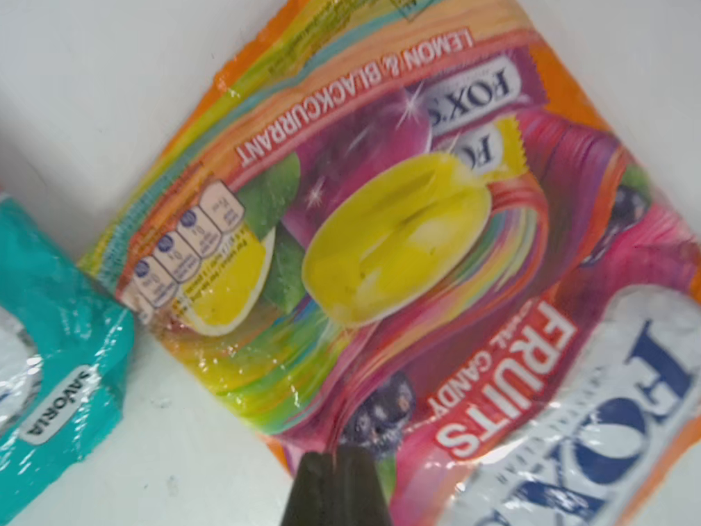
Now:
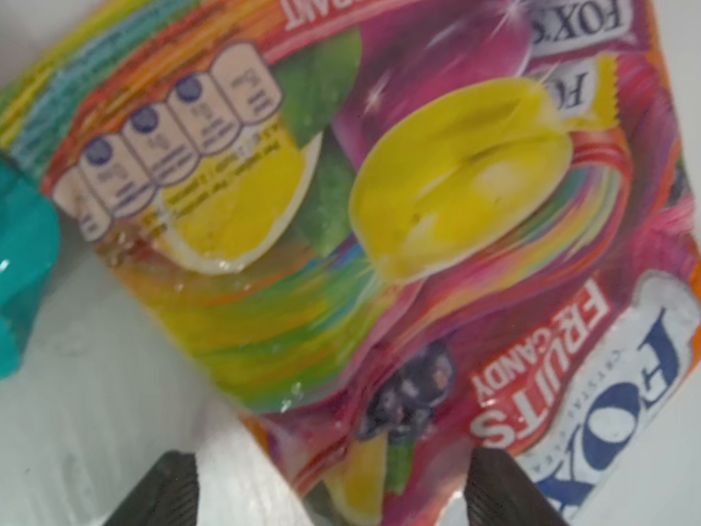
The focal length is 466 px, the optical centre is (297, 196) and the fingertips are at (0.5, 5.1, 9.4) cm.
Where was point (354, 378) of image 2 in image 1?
[326, 405]
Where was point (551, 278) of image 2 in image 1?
[486, 308]
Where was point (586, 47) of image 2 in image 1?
[482, 116]
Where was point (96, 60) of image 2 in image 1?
[135, 215]
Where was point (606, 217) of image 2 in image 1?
[527, 249]
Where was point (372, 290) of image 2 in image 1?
[329, 334]
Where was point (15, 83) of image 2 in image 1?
[97, 239]
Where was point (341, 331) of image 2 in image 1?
[307, 367]
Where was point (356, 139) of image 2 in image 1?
[302, 226]
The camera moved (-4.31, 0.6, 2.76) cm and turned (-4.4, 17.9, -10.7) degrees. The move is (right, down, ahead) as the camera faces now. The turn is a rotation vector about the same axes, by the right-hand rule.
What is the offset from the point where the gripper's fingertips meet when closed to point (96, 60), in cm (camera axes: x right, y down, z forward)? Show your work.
In image 1: (135, 215)
Lens distortion: small
Without the rotation = (135, 215) rotated by (4.4, -17.9, 10.7) degrees = (-52, 128)
Disparity in x = -52 − 96 = -148 px
Pixels from centre = -52 − 297 = -349 px
Depth = (focal length × move right − pixels from centre × move ahead) / disparity = (466 × (-4.31) − (-349) × 2.76) / (-148) = (-2008.46 − (-963.24)) / (-148) = -1045.22 / (-148) = 7.1 cm
Right of the camera ≈ -3.1 cm
Down from the camera ≈ -1.9 cm
Offset = (right, down, depth) − fingertips = (-3.1, -1.9, 7.1) − (0.5, 5.1, 9.4) = (-3.6, -7.0, -2.3) cm
Between the fingers? no
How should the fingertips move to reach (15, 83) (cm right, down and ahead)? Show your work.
In image 1: (97, 239)
Lens distortion: small
Without the rotation = (97, 239) rotated by (4.4, -17.9, 10.7) degrees = (-111, 147)
Disparity in x = -111 − 15 = -126 px
Pixels from centre = -111 − 297 = -408 px
Depth = (focal length × move right − pixels from centre × move ahead) / disparity = (466 × (-4.31) − (-408) × 2.76) / (-126) = (-2008.46 − (-1126.08)) / (-126) = -882.38 / (-126) = 7.0 cm
Right of the camera = (x − centre x) × depth / focal length = (15 − 297) × 7.0 / 466 = -4.2 cm
Down from the camera = (y − centre y) × depth / focal length = (83 − 196) × 7.0 / 466 = -1.7 cm
Offset = (right, down, depth) − fingertips = (-4.2, -1.7, 7.0) − (0.5, 5.1, 9.4) = (-4.7, -6.8, -2.4) cm
Between the fingers? no
